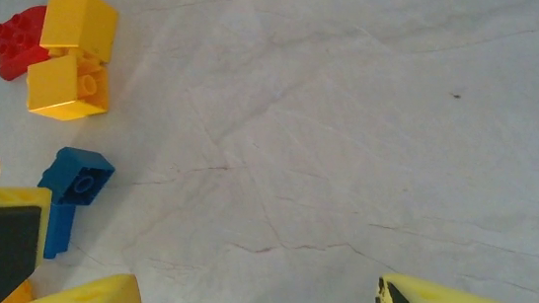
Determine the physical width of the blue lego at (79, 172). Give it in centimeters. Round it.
The physical width of the blue lego at (79, 172) comes out to 4cm.

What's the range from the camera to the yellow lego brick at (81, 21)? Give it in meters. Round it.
From the viewpoint of this photo, the yellow lego brick at (81, 21) is 0.25m away.

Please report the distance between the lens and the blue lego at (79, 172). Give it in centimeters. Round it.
The camera sees the blue lego at (79, 172) at a depth of 23cm.

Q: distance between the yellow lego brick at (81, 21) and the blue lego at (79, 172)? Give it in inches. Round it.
The 3D distance between the yellow lego brick at (81, 21) and the blue lego at (79, 172) comes to 4in.

